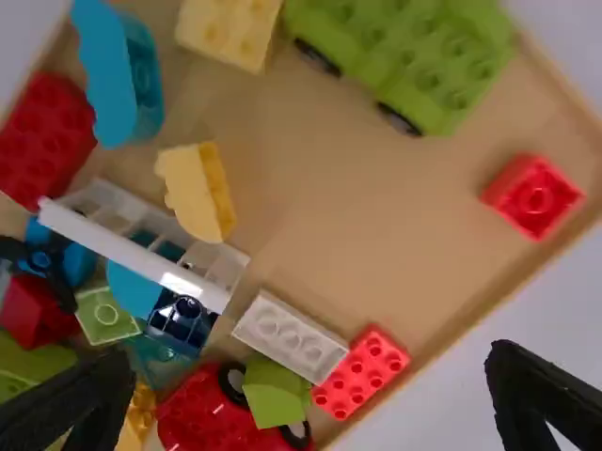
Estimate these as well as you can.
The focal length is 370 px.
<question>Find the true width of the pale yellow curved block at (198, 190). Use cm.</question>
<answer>3.1 cm</answer>
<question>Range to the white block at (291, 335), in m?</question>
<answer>0.210 m</answer>
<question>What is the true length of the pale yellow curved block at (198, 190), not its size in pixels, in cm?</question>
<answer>4.7 cm</answer>
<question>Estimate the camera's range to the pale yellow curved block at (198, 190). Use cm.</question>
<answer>17.3 cm</answer>
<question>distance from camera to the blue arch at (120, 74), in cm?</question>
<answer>15.6 cm</answer>
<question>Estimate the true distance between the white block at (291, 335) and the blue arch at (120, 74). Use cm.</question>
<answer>15.5 cm</answer>
